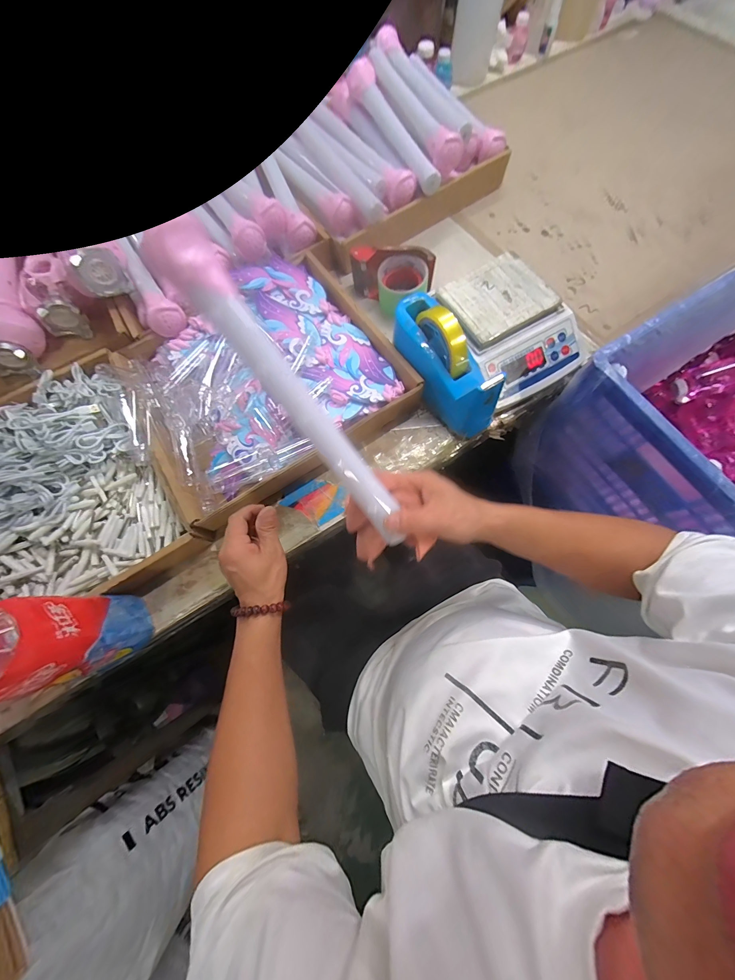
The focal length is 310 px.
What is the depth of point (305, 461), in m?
0.459
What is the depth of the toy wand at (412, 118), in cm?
56.9
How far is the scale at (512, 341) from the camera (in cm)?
48.2
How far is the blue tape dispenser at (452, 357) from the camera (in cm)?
43.5
